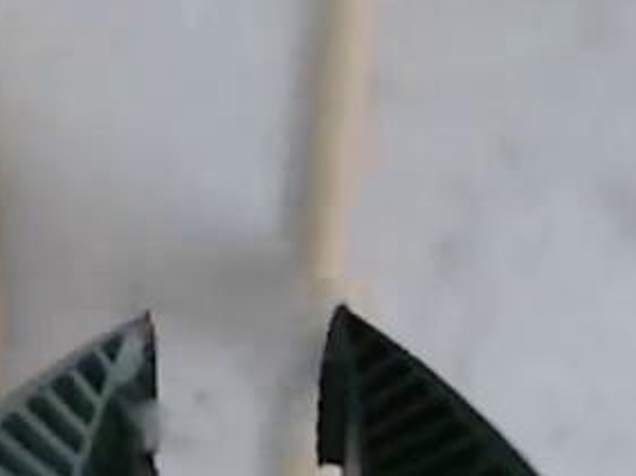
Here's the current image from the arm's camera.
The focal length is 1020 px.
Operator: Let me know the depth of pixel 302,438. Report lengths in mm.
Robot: about 172 millimetres
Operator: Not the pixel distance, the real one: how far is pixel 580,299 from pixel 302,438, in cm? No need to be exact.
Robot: about 5 centimetres
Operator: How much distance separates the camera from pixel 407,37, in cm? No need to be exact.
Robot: about 14 centimetres
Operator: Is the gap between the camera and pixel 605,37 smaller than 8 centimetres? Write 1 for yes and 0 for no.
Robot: 0
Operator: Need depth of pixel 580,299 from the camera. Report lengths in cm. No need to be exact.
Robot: about 16 centimetres
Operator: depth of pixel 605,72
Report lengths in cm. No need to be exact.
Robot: about 14 centimetres
